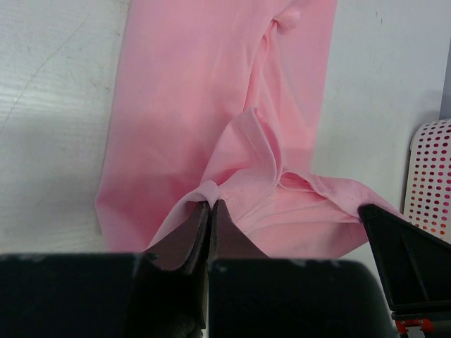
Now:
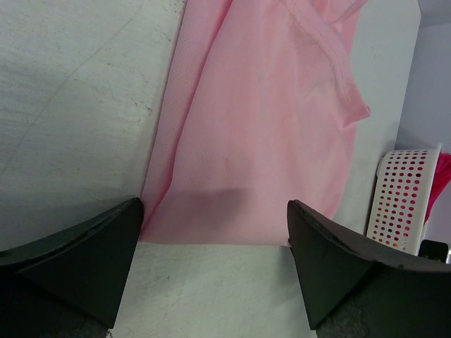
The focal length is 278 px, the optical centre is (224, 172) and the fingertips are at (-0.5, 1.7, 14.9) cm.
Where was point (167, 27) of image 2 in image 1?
[115, 25]
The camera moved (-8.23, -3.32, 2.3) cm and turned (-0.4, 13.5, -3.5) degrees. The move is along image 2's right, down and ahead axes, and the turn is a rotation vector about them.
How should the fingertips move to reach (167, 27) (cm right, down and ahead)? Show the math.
In image 1: (115, 25)
Lens distortion: small
Without the rotation = (115, 25) rotated by (0.4, -13.5, 3.5) degrees = (41, -6)
Parallax in x = 41 - 167 = -126 px
Pixels from centre = 41 - 224 = -183 px
Depth = (focal length · move right - pixels from centre · move ahead) / parallax = (278 · (-8.23) - (-183) · 2.3) / (-126) = (-2287.94 - (-420.9)) / (-126) = -1867.04 / (-126) = 14.8 cm
Right of the camera = (x - centre x) · depth / focal length = (167 - 224) · 14.8 / 278 = -3.0 cm
Down from the camera = (y - centre y) · depth / focal length = (27 - 172) · 14.8 / 278 = -7.7 cm
From the fingertips = (right, down, depth) - fingertips = (-3.0, -7.7, 14.8) - (-0.5, 1.7, 14.9) = (-2.5, -9.4, -0.1) cm
Is that point where the fingertips would close? no
